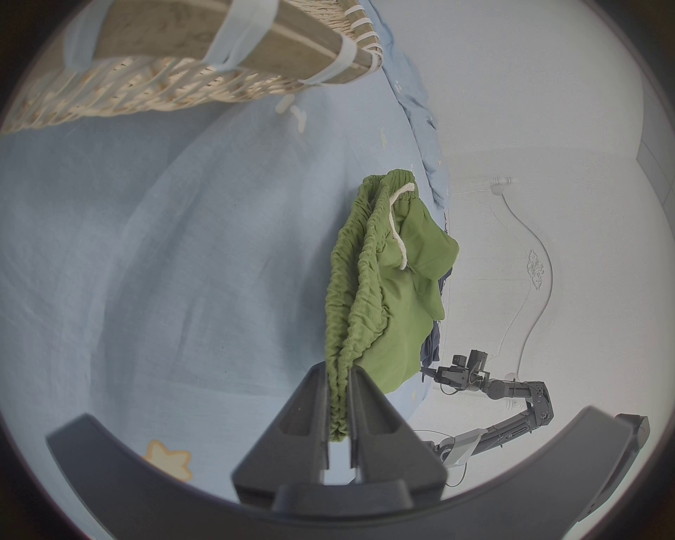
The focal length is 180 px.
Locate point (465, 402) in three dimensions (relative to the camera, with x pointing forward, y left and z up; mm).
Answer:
(646, -623, -640)

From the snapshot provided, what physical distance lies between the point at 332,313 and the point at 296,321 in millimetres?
36

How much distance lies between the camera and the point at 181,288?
0.07 metres

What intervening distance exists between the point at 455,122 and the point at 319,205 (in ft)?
5.96

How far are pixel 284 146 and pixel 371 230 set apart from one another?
0.08 metres

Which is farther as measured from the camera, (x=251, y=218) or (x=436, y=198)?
(x=436, y=198)

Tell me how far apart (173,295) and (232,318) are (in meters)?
0.03

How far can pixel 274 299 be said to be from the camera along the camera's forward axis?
0.356 ft

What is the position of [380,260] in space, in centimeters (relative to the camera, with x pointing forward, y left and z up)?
(13.4, -3.3, 0.7)

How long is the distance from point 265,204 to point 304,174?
4.4 centimetres

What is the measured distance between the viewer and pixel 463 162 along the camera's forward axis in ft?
4.20

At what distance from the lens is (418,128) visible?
1.611ft

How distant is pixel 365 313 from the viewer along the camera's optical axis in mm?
100

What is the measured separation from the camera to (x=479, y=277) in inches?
33.76

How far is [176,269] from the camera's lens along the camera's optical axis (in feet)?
0.21

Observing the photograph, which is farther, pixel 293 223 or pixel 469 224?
pixel 469 224

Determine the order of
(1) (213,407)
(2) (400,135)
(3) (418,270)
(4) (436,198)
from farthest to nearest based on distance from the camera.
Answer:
(4) (436,198) > (2) (400,135) > (3) (418,270) > (1) (213,407)

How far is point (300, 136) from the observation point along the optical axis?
0.396 feet

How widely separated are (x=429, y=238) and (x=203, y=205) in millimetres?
197

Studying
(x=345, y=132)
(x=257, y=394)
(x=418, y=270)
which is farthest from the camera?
(x=418, y=270)

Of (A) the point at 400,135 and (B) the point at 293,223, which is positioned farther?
(A) the point at 400,135

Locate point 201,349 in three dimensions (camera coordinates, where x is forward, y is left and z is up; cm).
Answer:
(7.2, 6.5, -3.8)

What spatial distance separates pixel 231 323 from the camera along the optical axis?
0.281 feet
